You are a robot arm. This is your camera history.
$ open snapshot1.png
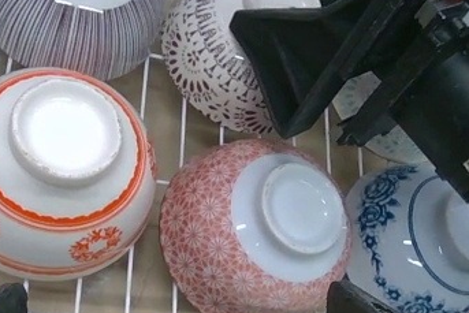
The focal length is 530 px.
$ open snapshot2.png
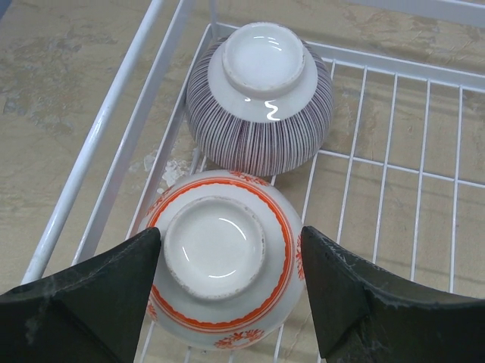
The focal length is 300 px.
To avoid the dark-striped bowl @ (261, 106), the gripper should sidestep left.
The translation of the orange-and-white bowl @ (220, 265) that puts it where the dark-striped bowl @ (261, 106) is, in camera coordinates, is 2.1 centimetres right, 8.4 centimetres up and 3.6 centimetres forward.
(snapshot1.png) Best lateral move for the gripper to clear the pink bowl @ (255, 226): left.
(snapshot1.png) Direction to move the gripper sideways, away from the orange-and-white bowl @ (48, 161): right.
